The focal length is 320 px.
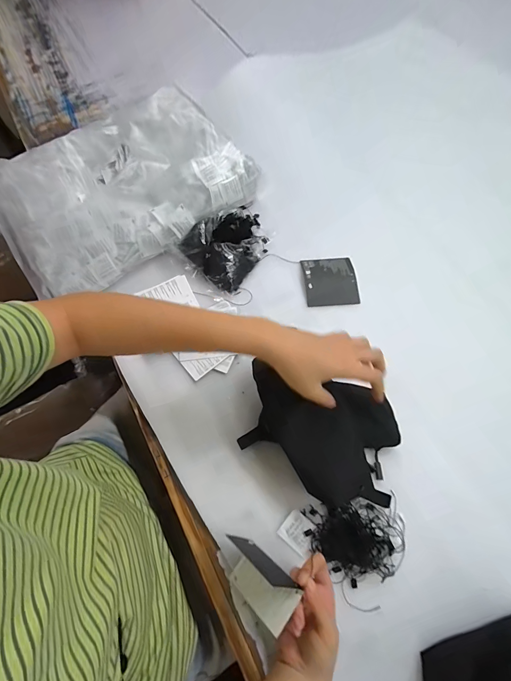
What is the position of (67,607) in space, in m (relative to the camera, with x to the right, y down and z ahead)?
(-0.150, 0.215, 0.229)

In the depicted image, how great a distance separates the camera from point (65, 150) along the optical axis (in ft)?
1.982

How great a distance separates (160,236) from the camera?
0.556m

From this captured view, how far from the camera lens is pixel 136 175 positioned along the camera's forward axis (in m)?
0.572

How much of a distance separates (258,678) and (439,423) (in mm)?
651

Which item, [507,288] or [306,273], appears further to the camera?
[507,288]

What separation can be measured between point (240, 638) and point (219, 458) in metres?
0.208

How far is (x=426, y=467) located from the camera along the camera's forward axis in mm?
753

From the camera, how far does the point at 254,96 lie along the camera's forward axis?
827 mm

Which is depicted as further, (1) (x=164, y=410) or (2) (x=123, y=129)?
(2) (x=123, y=129)

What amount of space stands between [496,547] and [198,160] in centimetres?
88.9

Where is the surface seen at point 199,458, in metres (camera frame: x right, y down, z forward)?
(-0.081, 0.171, 0.445)

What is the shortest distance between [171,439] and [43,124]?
2.715ft

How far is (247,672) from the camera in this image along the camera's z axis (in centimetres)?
33.4

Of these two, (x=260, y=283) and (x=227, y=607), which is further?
(x=260, y=283)

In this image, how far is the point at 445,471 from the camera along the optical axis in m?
0.733

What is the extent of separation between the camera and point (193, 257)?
22.24 inches

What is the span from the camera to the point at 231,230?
56.4 cm

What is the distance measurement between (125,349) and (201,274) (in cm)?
27.4

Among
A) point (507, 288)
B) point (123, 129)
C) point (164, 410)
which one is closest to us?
point (164, 410)

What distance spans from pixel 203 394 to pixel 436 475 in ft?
1.946

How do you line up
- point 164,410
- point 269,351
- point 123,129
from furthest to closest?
point 123,129 → point 164,410 → point 269,351

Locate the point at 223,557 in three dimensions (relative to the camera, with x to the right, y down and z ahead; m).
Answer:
(-0.041, 0.277, 0.385)
